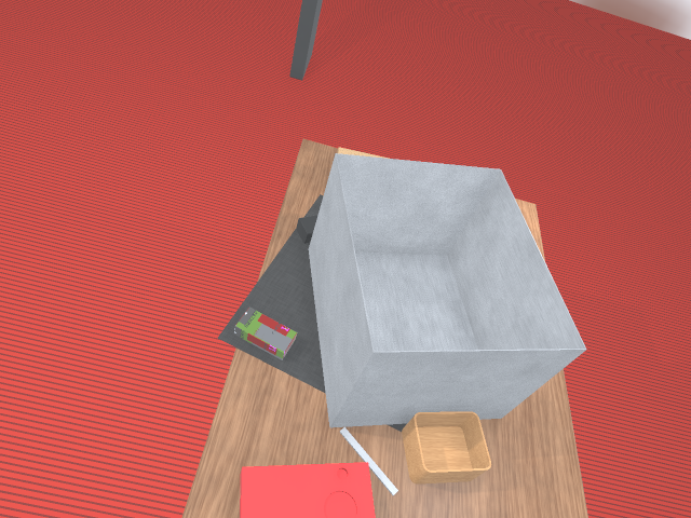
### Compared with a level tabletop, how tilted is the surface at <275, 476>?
0°

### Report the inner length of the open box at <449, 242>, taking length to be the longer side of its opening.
14.4 inches

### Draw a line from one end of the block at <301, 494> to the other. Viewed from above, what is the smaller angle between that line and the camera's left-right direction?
6°

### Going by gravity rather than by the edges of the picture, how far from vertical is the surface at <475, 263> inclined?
0°

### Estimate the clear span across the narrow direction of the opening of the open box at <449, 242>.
12.2 inches

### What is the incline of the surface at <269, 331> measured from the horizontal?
0°

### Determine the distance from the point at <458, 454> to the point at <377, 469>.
5.7 inches

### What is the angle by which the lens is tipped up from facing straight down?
41°

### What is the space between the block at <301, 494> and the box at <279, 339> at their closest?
7.1 inches

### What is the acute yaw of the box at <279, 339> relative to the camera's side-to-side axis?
25°

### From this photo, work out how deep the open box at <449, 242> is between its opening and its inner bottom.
9.9 inches

